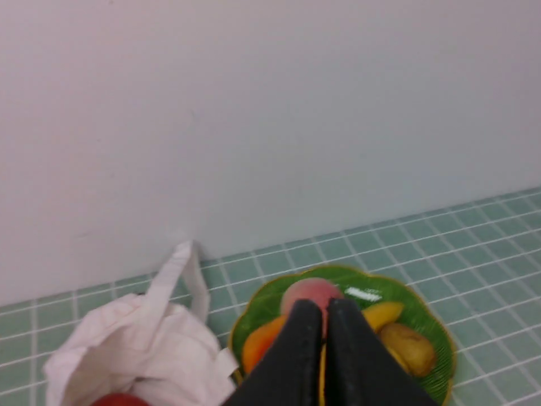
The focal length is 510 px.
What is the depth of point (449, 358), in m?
0.567
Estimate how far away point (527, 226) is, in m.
0.816
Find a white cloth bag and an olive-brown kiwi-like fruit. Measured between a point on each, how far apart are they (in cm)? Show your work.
White cloth bag: pixel (138, 338), depth ≈ 52.5 cm
Olive-brown kiwi-like fruit: pixel (409, 348), depth ≈ 55.5 cm
Gap across the image ≈ 28.4 cm
Depth gap = 55.5 − 52.5 = 3.0 cm
Total distance = √(gap across the image² + depth gap²) = √(28.4² + 3.0²) = 28.6 cm
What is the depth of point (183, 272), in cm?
66.4
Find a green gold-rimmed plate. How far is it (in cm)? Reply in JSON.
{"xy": [442, 344], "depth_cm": 58.5}
